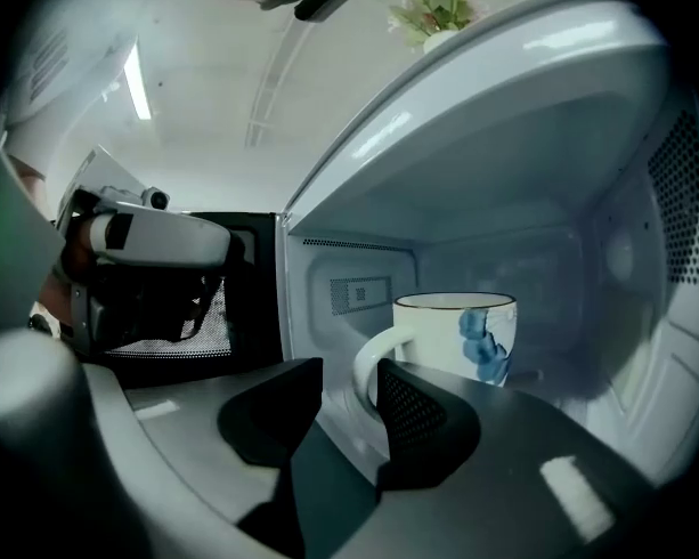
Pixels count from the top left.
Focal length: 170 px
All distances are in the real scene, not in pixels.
- point-to-point distance the spot at x=269, y=153–the spot at x=317, y=329: 3608 mm
- the spot at x=278, y=144 depth beyond the spot at x=317, y=329: 2332 mm
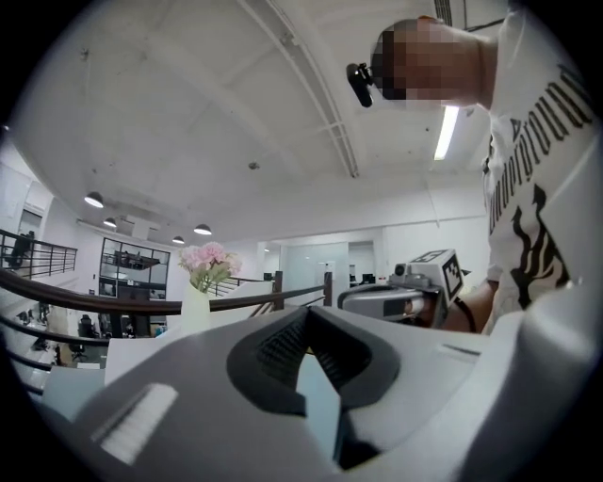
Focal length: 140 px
- point-to-point distance the spot at x=256, y=290–the spot at x=225, y=245: 2986 mm
- the spot at x=301, y=158 depth beyond the spot at x=335, y=120: 1052 mm
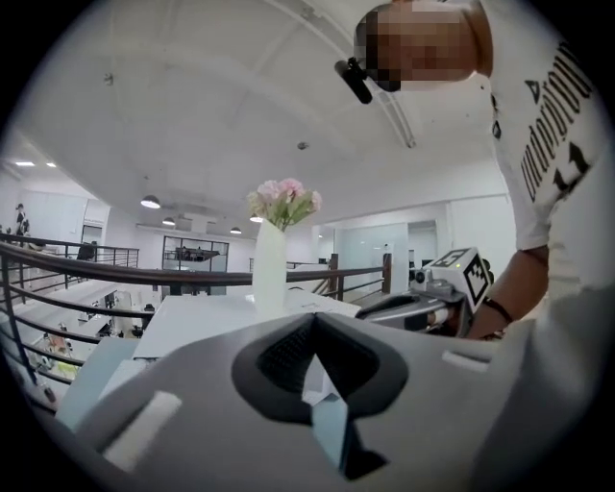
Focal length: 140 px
- point-to-point distance the spot at x=320, y=305–the spot at x=190, y=253: 7062 mm
- the spot at x=190, y=253 depth beyond the spot at x=389, y=137: 2839 mm
